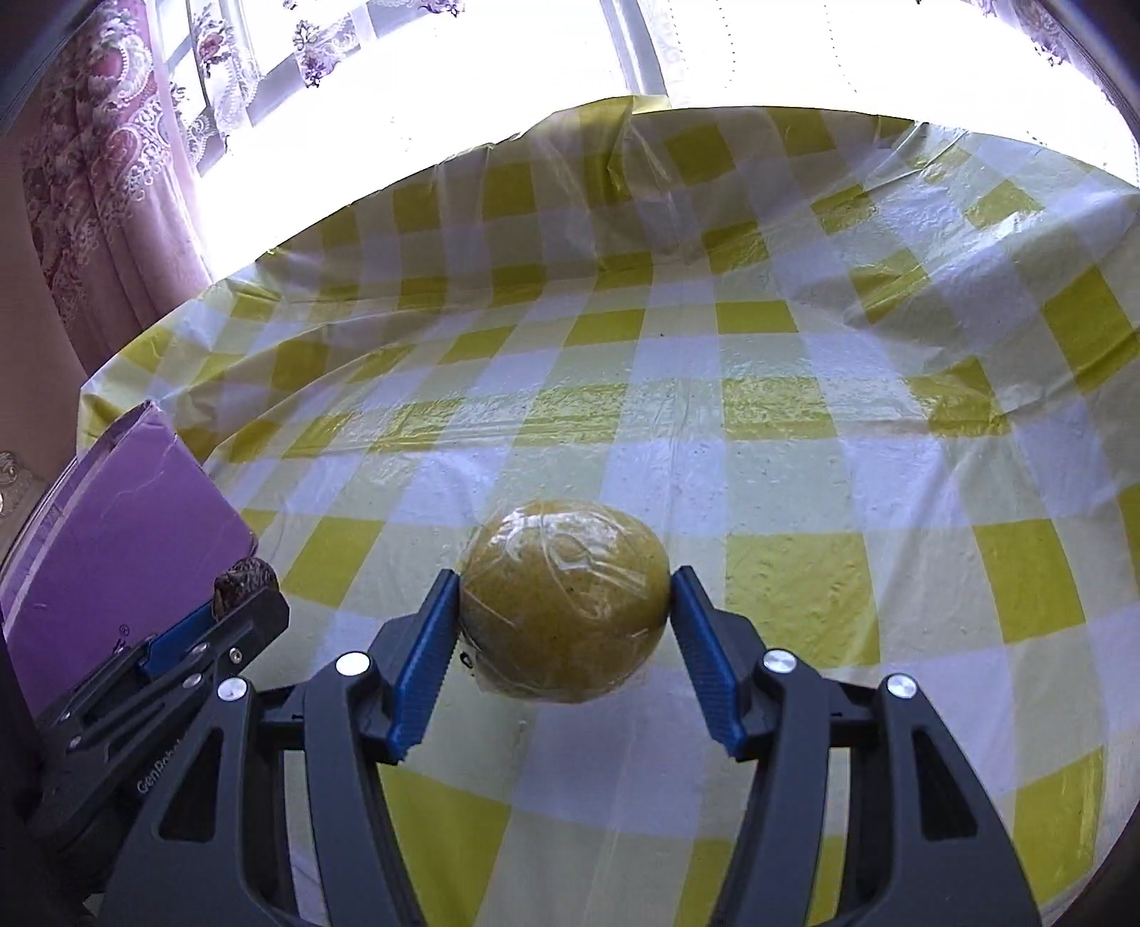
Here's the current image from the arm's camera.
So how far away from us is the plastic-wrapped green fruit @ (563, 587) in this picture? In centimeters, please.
10.0
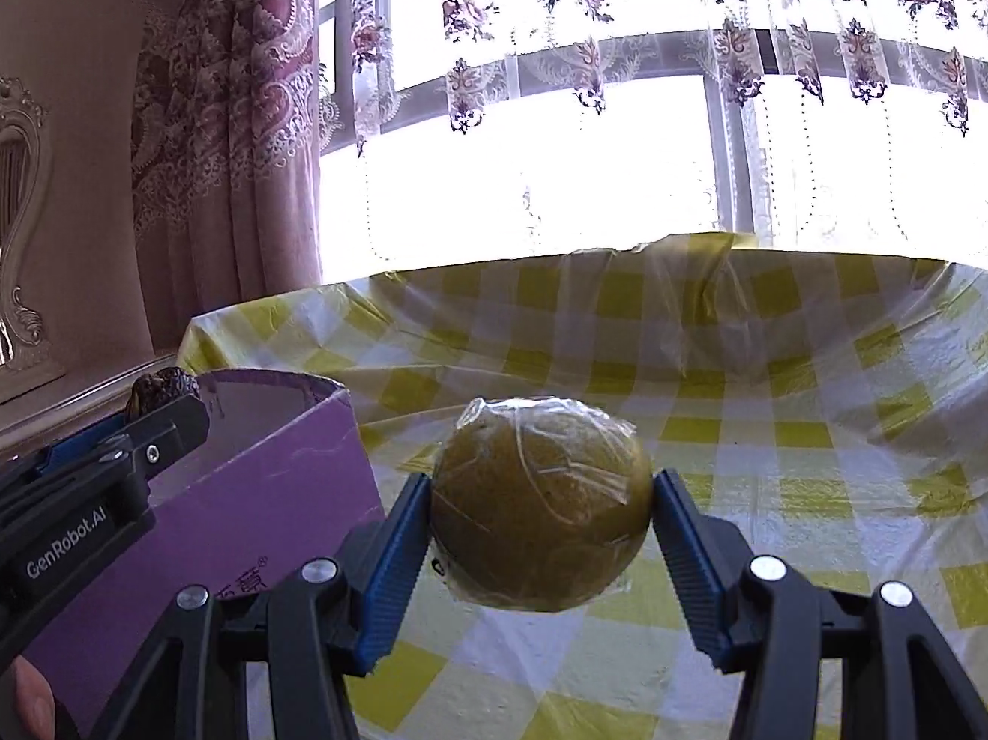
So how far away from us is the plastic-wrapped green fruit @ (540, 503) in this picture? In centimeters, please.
9.9
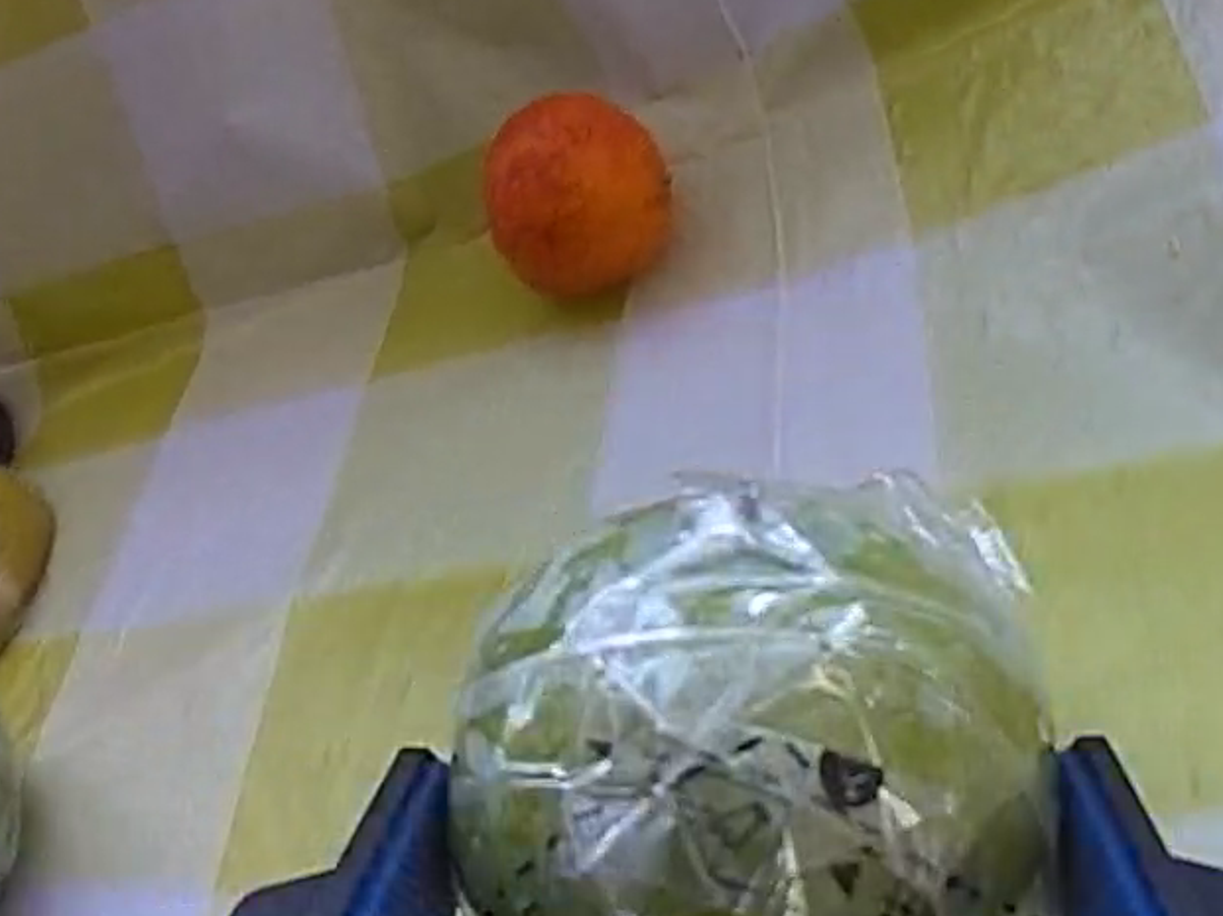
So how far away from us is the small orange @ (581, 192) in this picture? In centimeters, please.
21.3
